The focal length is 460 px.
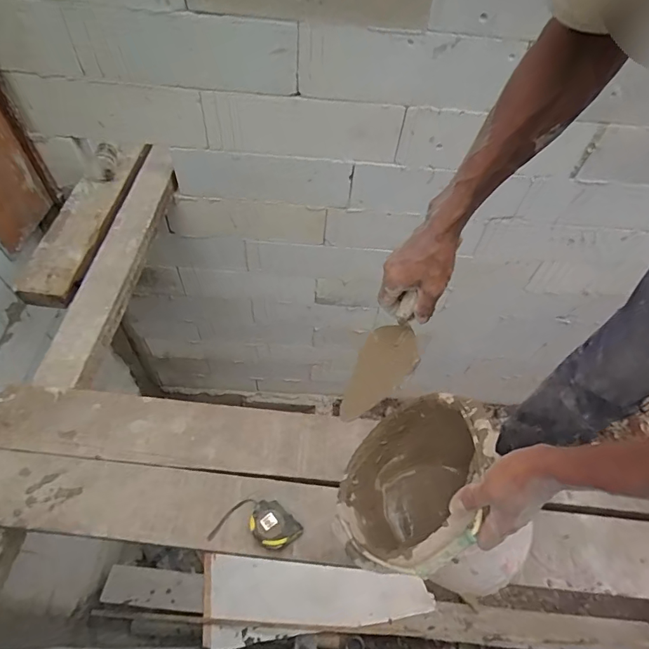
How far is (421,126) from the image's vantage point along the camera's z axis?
1.404 m

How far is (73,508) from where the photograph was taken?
0.953 meters

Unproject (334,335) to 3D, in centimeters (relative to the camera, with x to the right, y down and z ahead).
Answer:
(5.3, 6.0, 249.7)

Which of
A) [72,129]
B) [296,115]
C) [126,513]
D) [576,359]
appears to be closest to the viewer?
[576,359]

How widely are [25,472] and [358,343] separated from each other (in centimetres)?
167.6

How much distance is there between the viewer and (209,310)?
2395mm

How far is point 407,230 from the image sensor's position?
5.817 feet

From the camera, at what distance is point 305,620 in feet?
7.776

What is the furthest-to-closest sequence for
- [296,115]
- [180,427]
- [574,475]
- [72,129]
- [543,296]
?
[543,296] → [72,129] → [296,115] → [180,427] → [574,475]

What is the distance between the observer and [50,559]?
2.144 metres

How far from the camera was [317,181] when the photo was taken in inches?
62.49

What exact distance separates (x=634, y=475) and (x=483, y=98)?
1211mm

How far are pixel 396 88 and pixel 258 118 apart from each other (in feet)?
1.414

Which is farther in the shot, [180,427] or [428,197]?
[428,197]

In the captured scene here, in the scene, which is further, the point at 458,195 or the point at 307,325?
the point at 307,325

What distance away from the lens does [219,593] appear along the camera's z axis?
2.228 meters

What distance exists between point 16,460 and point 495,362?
2289mm

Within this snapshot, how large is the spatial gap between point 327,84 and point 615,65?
1.012 meters

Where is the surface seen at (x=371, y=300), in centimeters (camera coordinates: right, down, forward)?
(22.0, -11.5, 217.9)

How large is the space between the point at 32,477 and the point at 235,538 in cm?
45.6

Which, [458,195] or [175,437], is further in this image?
[175,437]

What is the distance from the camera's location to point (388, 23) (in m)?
1.209

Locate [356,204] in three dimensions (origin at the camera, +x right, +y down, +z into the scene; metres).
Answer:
(0.117, -0.439, 1.683)
